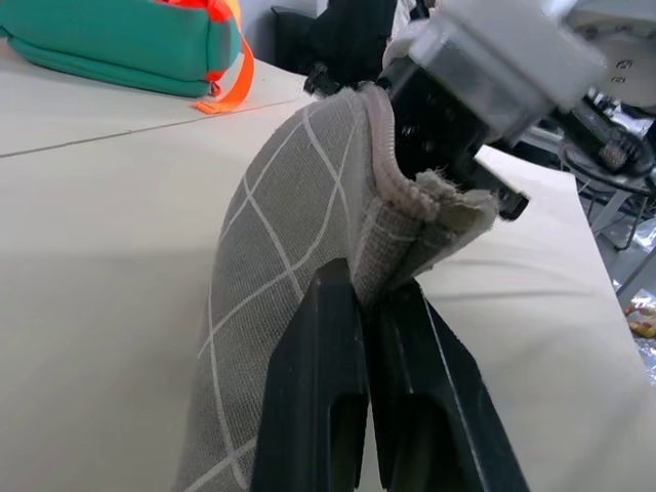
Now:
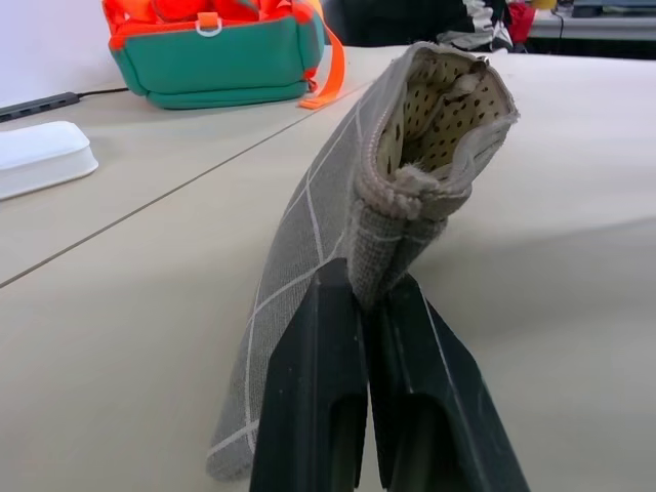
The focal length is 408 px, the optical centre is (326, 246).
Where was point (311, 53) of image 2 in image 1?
[219, 56]
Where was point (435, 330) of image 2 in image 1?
on the gripper
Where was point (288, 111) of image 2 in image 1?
[179, 108]
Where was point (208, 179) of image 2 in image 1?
[48, 157]
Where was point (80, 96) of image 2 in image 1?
out of view
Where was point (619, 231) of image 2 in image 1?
[463, 311]
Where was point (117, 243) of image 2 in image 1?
out of view
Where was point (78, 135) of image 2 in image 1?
out of view
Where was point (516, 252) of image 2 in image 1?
hidden
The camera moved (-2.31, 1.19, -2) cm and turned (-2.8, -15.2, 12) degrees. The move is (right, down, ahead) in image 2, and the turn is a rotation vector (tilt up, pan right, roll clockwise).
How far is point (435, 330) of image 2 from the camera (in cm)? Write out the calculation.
Match in image 1: it moves with the camera, so can't triangulate
Depth by eye: about 6.7 cm
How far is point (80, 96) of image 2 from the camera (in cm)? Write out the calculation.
Match in image 1: out of view, so can't triangulate
Depth by eye: about 55.6 cm
